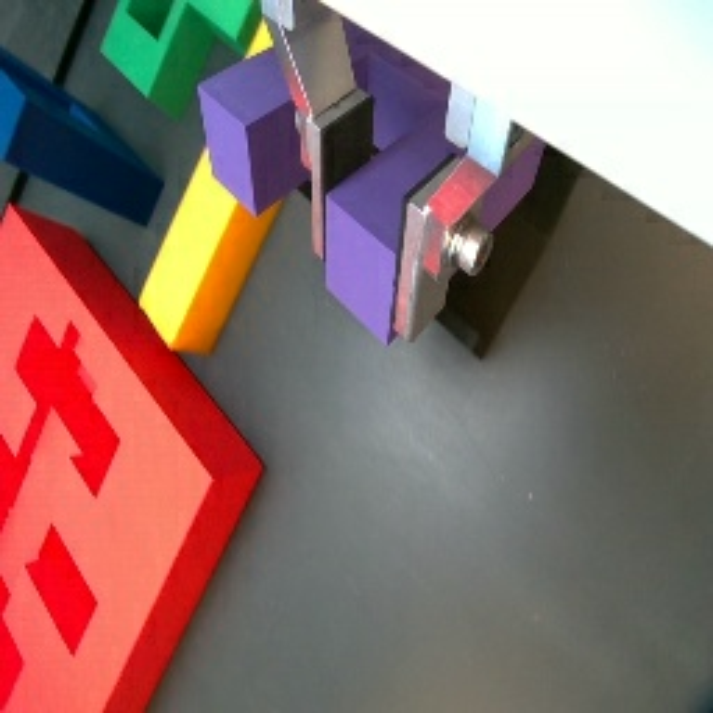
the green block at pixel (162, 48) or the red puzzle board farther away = green block
